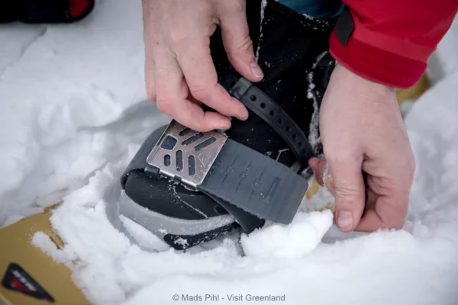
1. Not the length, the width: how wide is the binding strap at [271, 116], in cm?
Approximately 2.3cm
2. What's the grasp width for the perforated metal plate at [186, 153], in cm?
Approximately 6.1cm
